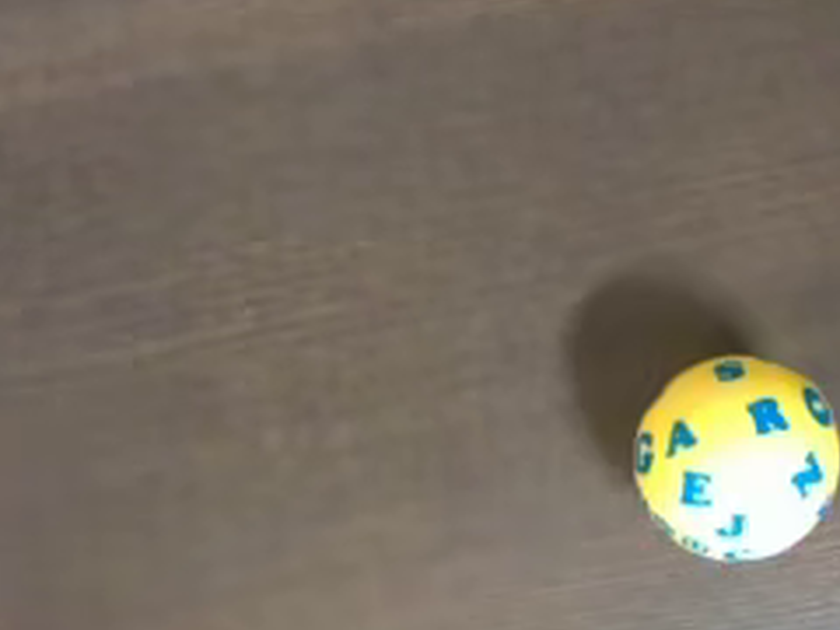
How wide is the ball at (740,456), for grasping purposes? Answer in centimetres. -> Approximately 6.3 cm
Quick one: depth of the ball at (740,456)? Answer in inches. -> Approximately 13.5 in
